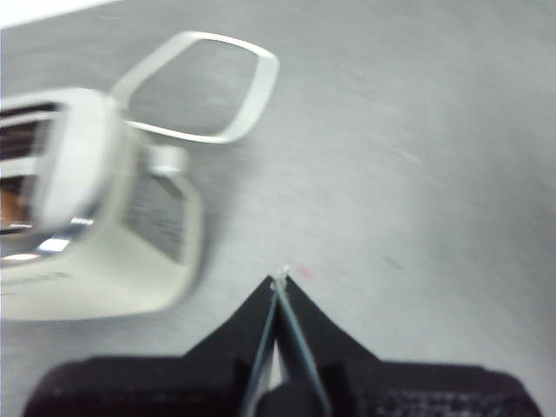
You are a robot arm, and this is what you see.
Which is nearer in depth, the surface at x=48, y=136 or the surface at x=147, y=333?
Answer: The surface at x=48, y=136 is in front.
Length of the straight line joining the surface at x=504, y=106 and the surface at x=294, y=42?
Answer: About 11 in.
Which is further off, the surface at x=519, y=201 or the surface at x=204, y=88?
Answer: I'd go with the surface at x=204, y=88.
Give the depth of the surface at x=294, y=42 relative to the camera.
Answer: The depth is 22 in.
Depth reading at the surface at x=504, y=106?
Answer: Somewhere near 17 in.
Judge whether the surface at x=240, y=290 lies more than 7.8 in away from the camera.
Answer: yep
